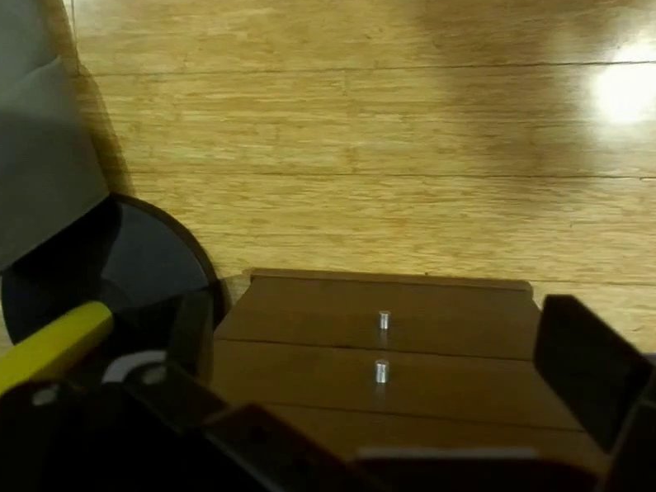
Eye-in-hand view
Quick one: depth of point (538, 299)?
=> Depth: 838 millimeters.
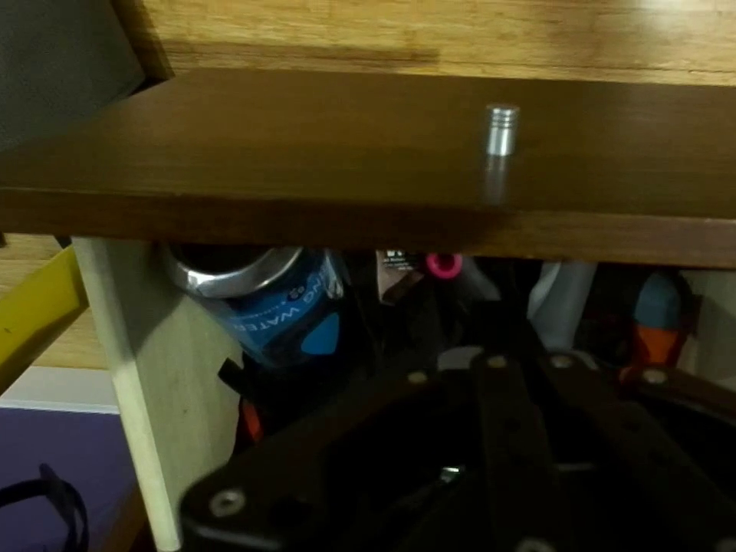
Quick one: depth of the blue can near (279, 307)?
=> Depth: 257 millimeters.
